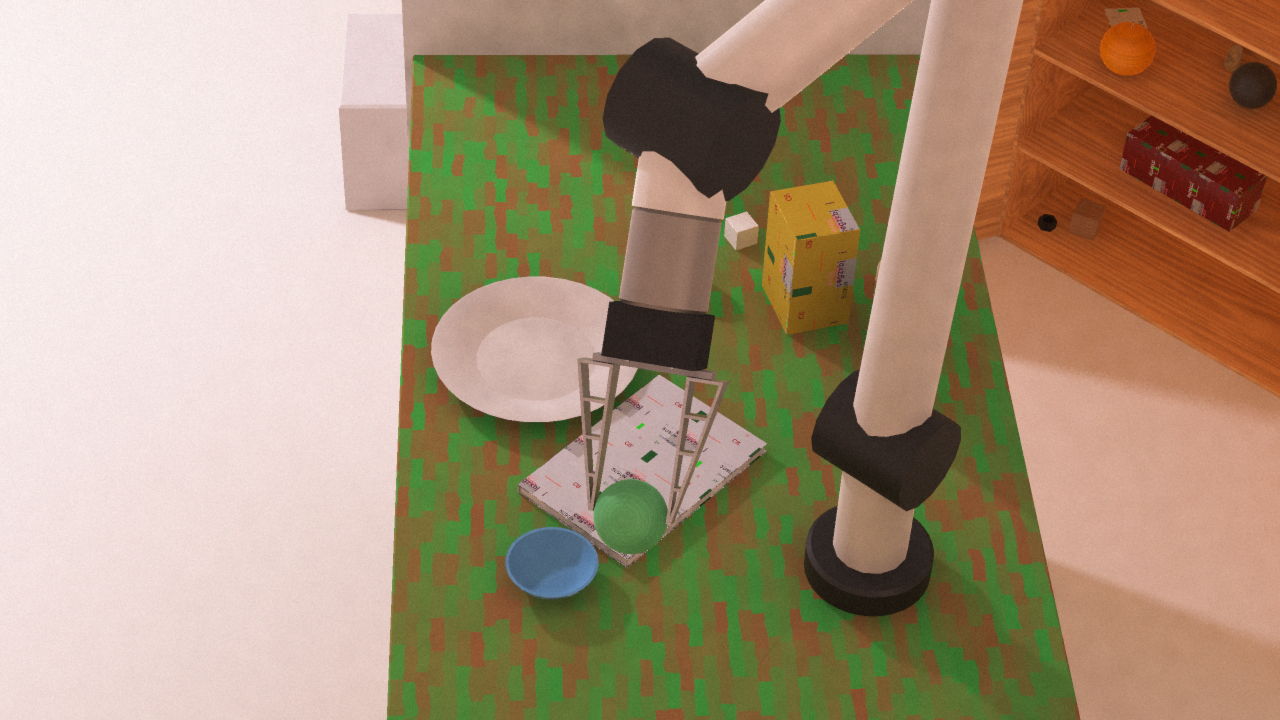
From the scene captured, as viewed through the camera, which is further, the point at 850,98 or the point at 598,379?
the point at 850,98

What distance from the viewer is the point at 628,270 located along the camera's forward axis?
5.898 feet

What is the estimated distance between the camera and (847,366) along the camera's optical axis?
2460 millimetres

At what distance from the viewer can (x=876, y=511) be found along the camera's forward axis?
215.7 cm

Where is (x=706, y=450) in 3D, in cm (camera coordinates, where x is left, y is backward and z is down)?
(-6.5, -235.3, 8.8)

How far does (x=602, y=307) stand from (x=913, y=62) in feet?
1.89

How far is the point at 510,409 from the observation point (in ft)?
7.81

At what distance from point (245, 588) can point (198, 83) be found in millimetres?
1110

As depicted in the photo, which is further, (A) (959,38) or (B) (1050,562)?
(B) (1050,562)

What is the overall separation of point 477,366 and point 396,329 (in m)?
1.20

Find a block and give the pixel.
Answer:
(741, 230)

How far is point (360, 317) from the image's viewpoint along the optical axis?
3.63 meters

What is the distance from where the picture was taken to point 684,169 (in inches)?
69.65

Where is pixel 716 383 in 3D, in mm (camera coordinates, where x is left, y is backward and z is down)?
(-57, -1796, 17)

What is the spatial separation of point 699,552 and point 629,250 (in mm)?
545

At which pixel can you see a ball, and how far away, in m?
(630, 516), 1.798 m

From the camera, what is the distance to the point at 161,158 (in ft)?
12.73

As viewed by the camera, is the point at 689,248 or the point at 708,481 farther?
the point at 708,481

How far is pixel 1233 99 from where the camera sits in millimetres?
3455
